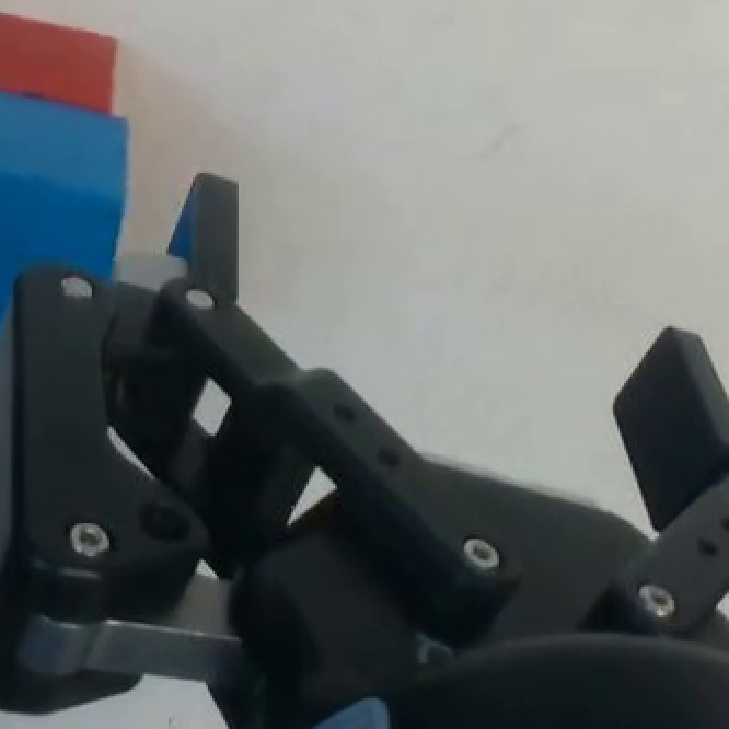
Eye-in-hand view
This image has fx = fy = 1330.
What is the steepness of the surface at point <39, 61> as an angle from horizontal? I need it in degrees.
89 degrees
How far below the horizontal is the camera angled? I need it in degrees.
56 degrees
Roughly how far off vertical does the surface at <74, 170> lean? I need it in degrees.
3 degrees
